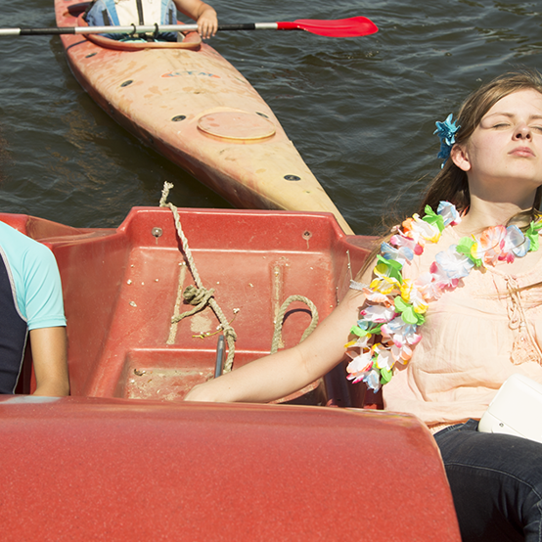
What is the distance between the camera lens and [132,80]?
5091 millimetres

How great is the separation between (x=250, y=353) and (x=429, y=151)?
288 centimetres

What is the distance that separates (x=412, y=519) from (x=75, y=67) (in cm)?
509

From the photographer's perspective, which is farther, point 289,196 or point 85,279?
point 289,196

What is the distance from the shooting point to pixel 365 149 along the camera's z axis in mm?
5179

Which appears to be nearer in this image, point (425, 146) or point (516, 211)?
point (516, 211)

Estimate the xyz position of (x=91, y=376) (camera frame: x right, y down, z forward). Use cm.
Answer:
(-59, 35, 261)

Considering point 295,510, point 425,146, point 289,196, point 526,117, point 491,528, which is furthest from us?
point 425,146

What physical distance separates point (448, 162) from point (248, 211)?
103cm

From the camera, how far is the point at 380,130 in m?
5.38

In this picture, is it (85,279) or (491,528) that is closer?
(491,528)

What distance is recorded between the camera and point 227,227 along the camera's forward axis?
304 centimetres

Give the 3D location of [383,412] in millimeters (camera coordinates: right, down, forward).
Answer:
(177, 223, 1260)

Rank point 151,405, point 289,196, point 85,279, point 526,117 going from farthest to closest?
point 289,196, point 85,279, point 526,117, point 151,405

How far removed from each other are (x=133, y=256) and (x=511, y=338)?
1639 millimetres

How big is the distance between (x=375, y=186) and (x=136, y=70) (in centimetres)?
176

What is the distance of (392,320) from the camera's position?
6.31 feet

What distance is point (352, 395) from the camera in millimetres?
2422

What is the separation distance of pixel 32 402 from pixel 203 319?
1676 mm

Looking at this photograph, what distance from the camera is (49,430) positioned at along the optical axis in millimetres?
1133

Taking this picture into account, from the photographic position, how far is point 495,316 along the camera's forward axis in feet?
6.30

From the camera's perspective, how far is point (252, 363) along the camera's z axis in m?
1.84

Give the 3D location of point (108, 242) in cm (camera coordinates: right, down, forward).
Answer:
(-60, -11, 289)
